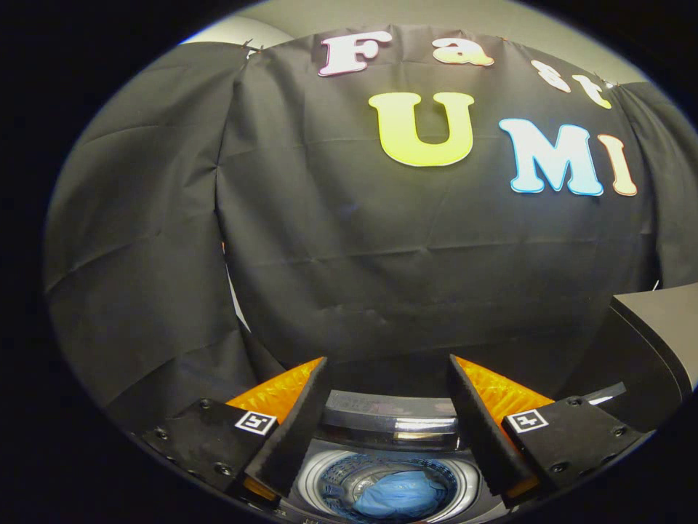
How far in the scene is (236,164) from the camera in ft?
1.911

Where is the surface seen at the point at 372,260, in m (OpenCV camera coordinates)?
(0.065, -0.004, 0.665)

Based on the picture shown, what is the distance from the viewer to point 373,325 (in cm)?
69.9

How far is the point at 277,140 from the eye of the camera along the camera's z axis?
0.591 metres

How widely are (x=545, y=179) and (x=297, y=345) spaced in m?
0.993

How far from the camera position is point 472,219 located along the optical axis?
60.3 cm

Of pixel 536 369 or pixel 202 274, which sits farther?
pixel 536 369

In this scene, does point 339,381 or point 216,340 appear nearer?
point 216,340

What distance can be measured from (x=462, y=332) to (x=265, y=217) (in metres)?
0.718

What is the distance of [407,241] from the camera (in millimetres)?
646

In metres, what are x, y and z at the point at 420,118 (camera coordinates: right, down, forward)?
(0.188, -0.499, 0.571)

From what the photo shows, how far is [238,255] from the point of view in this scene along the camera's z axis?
62.7 centimetres

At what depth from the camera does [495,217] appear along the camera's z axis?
58.5 cm

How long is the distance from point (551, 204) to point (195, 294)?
106.6 centimetres

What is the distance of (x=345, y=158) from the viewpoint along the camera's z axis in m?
0.614

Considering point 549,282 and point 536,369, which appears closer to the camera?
point 549,282

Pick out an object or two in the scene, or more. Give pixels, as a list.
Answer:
- lid (663, 343)
- glossy dark panel (393, 415)
- round drum (390, 480)

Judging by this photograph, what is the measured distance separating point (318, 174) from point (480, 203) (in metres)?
0.469
